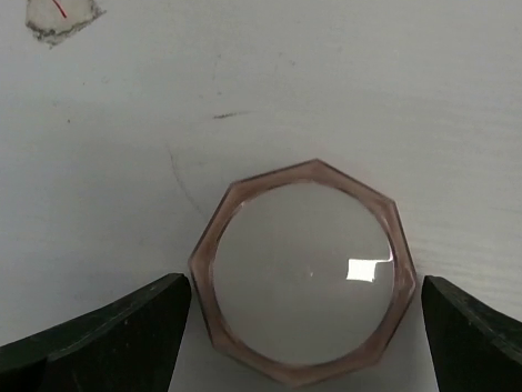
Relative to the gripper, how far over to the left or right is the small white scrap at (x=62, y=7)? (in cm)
8.7 left
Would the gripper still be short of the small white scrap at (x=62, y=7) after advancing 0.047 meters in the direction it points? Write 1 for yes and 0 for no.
1
